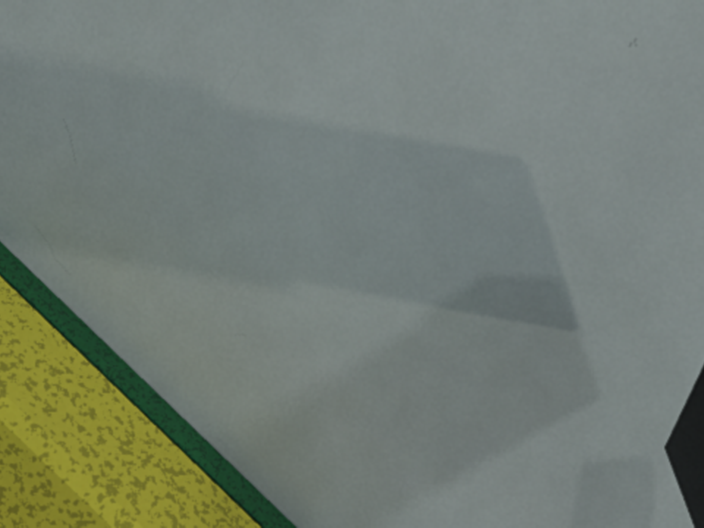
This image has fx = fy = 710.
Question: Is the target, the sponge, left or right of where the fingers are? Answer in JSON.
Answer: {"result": "left"}

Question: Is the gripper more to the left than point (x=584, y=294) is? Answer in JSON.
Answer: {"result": true}

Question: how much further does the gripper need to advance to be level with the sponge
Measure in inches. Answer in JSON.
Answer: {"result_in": 0.4}

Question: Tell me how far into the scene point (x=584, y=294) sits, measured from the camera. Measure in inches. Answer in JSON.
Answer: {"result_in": 4.4}

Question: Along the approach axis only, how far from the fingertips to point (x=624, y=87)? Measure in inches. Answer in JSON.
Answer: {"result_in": 1.5}

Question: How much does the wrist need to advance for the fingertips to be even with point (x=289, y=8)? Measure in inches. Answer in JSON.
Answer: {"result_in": 2.1}

